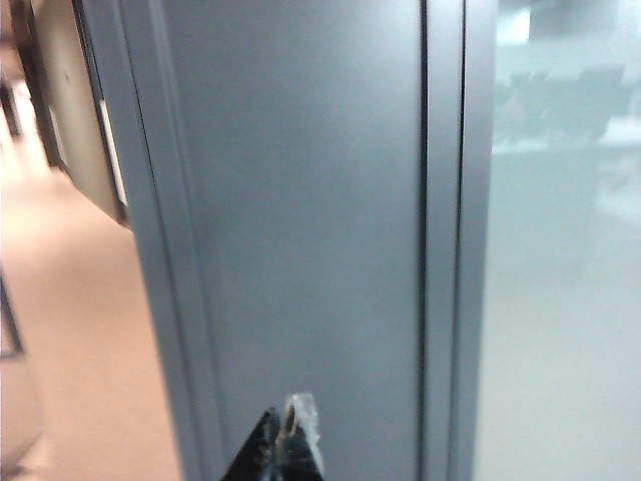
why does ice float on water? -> ice is less dense than liquid water, so it floats.
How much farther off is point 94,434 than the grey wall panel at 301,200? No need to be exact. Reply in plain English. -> Something like 133 cm.
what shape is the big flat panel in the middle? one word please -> rectangular
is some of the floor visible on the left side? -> yes, a tan stretch of it
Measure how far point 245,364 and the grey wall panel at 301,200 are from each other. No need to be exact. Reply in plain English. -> Straight line: 17 cm.
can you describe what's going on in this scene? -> a large blue-grey panel with vertical seams fills the middle of the view, with a pale, glassy-looking surface to its right. on the left there's a blurry stretch of tan floor leading into the background. a dark gripper tip with something pale and shiny on it pokes in at the bottom.
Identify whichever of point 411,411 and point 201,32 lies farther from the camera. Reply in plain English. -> The more distant is point 411,411.
